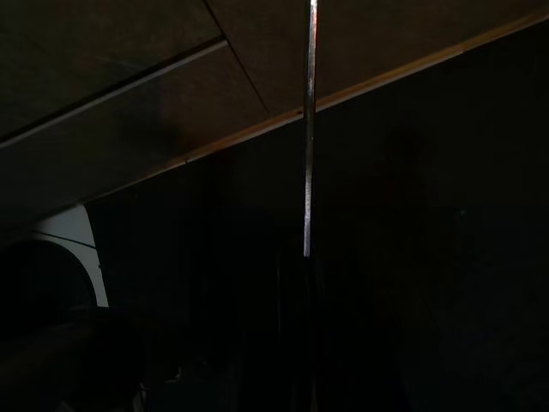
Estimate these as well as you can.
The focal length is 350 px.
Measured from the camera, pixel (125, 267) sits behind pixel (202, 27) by 39.5 cm.
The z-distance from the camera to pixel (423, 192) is 60.7 cm.
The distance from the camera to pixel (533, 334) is 55.7 cm.
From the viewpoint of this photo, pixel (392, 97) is 62.7 cm away.
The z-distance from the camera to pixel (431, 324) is 59.1 cm.
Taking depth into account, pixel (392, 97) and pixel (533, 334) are 46.0 cm apart.
